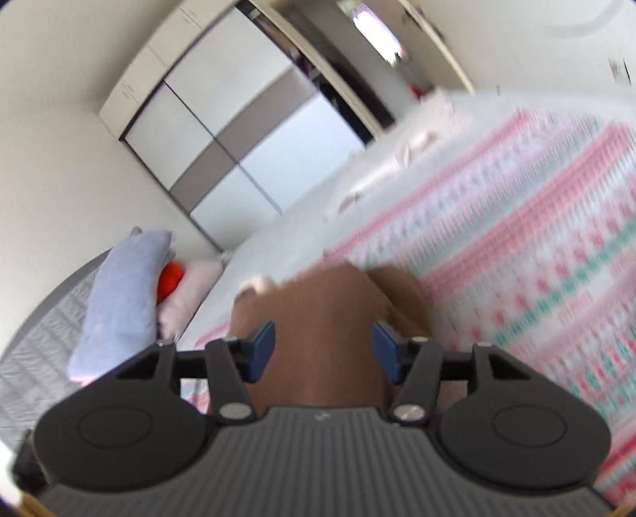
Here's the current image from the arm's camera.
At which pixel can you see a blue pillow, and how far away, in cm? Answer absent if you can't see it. [119, 294], 108.2cm
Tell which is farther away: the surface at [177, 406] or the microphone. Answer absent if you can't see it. absent
